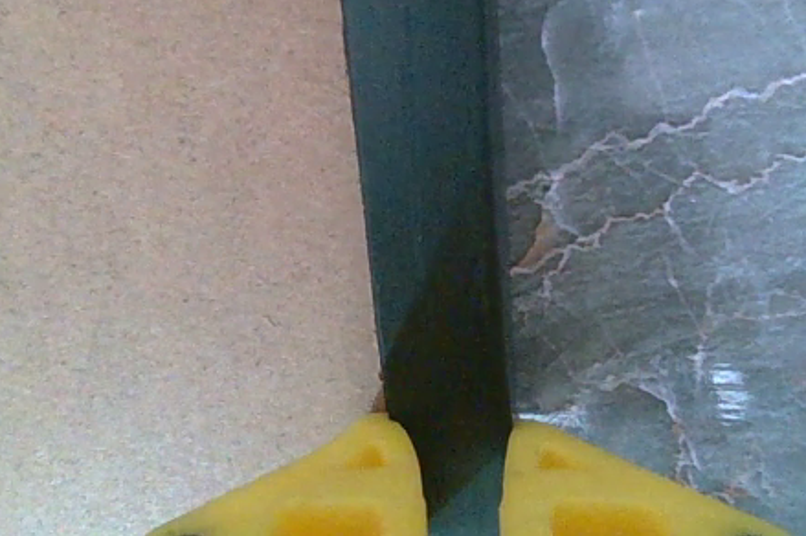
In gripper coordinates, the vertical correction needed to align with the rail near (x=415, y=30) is 5.4 cm up.
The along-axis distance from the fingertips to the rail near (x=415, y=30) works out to 0.9 cm.
